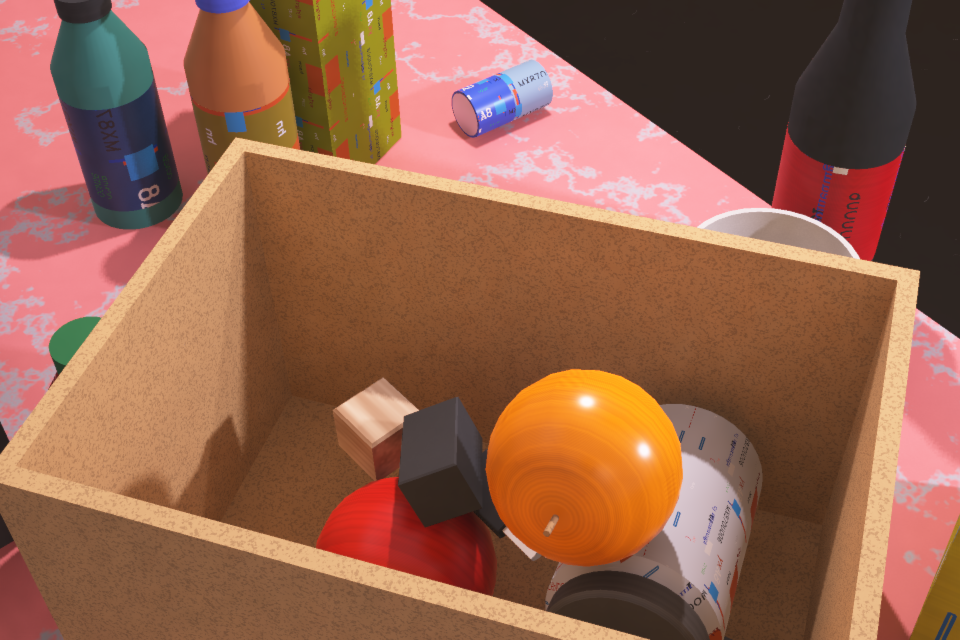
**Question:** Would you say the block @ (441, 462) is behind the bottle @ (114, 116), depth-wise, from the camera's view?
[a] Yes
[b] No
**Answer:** [b] No

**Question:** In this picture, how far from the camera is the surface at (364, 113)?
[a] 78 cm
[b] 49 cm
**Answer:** [a] 78 cm

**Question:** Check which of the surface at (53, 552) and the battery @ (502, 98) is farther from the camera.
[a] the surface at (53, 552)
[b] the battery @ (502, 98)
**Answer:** [b] the battery @ (502, 98)

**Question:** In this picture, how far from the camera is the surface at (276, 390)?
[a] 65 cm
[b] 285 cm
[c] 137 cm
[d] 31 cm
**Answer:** [a] 65 cm

